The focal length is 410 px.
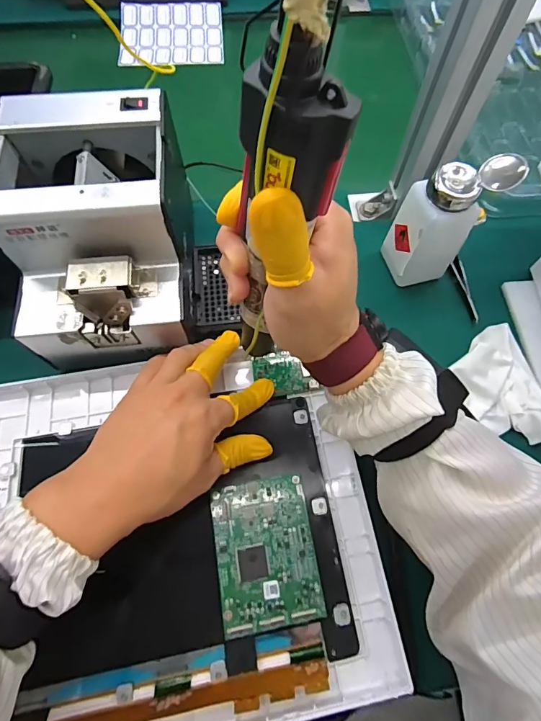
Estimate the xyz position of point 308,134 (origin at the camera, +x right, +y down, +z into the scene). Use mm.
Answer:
(14, -82, 139)

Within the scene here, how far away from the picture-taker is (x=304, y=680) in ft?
0.919

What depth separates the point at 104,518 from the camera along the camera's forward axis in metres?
0.246

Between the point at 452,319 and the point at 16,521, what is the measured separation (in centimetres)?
38.7

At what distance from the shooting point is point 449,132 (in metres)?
0.337

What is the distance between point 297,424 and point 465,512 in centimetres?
14.7

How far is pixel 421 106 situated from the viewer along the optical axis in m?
0.334

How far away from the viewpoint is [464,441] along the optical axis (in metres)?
0.254

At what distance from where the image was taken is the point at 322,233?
206 millimetres

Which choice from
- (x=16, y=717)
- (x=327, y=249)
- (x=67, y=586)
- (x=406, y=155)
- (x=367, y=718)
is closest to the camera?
(x=327, y=249)

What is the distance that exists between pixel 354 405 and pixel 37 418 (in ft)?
0.875

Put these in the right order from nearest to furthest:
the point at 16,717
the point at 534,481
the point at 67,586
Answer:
the point at 67,586 → the point at 534,481 → the point at 16,717

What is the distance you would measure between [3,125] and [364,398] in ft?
1.054

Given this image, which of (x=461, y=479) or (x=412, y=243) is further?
(x=412, y=243)

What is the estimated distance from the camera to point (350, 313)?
8.99 inches

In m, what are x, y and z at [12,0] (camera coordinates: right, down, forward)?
(-0.386, -0.542, 0.574)

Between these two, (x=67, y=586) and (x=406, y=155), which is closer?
(x=67, y=586)

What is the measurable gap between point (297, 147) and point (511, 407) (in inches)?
12.58

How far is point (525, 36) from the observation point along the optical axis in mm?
561

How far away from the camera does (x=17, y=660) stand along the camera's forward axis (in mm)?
239

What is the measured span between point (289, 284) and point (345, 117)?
0.245 feet

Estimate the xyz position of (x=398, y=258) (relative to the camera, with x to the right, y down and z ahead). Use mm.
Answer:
(124, -100, 384)
